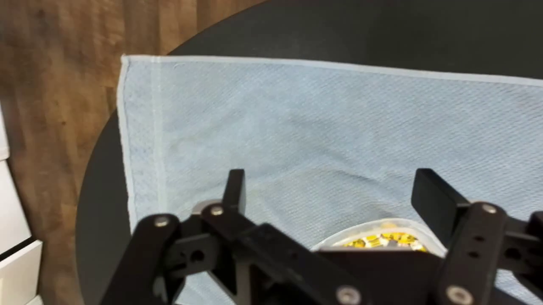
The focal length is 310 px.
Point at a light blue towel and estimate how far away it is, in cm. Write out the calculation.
Pixel: (331, 127)
Edges: (326, 236), (333, 63)
Apparent size = sqrt((333 - 326)**2 + (236 - 63)**2) = 173 px
Actual size ~ 22.0 cm
Distance from the camera = focal length * actual size / apparent size = 310 * 22.0 / 173 = 39.4 cm
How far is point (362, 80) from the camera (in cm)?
34.8
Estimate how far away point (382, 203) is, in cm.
37.6
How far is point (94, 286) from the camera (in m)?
0.574
